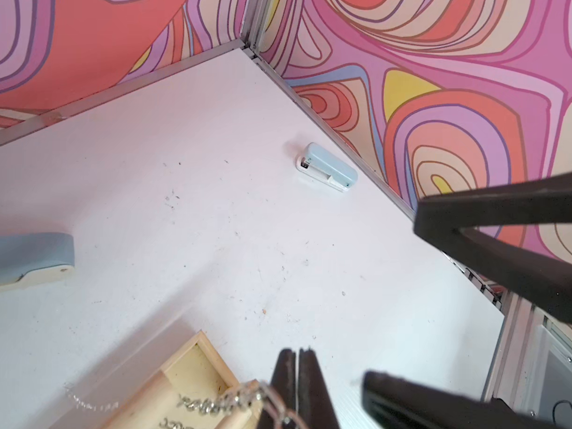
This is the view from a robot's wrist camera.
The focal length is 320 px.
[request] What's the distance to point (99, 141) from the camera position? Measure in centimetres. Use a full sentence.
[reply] From where the picture was taken, point (99, 141) is about 45.7 cm away.
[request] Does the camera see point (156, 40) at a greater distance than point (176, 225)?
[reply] Yes.
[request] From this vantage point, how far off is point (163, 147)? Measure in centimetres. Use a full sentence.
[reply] The scene depth at point (163, 147) is 48.7 cm.
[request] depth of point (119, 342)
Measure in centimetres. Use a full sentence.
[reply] From the lens, point (119, 342) is about 37.1 cm away.
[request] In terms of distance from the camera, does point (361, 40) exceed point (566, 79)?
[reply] Yes.
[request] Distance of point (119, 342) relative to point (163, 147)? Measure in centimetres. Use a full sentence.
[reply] A straight line from point (163, 147) to point (119, 342) would be 26.0 cm long.
